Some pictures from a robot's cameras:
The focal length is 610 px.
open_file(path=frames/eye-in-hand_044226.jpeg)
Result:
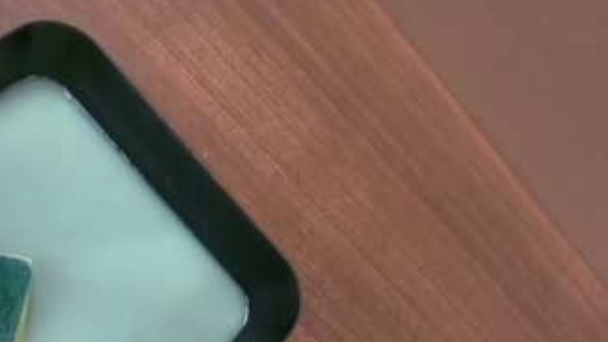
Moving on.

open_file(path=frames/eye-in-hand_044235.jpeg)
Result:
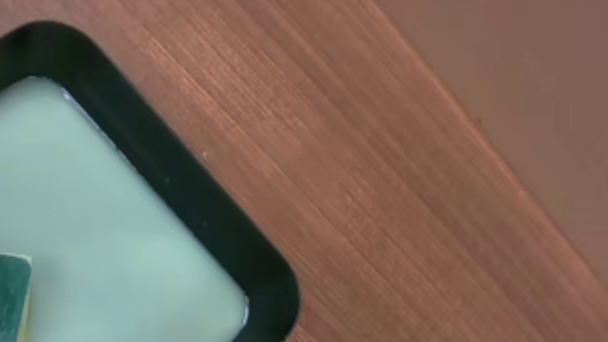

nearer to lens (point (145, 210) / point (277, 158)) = point (145, 210)
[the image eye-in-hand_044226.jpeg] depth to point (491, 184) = 19.0 inches
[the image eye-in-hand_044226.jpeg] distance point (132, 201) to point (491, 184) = 11.5 inches
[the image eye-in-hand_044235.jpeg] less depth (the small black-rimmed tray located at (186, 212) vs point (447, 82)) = the small black-rimmed tray located at (186, 212)
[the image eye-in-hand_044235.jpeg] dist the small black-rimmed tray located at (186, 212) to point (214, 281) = 1.5 inches
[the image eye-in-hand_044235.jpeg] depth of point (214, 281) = 12.3 inches
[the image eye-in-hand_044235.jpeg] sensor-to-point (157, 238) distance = 11.9 inches
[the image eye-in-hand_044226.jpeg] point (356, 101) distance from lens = 17.1 inches
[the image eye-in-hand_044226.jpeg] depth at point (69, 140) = 11.6 inches
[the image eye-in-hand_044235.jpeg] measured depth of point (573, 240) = 20.0 inches
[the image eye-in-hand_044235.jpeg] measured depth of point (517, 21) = 17.2 inches
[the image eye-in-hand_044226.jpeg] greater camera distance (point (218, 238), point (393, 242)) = point (393, 242)
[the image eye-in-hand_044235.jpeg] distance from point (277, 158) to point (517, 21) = 7.6 inches
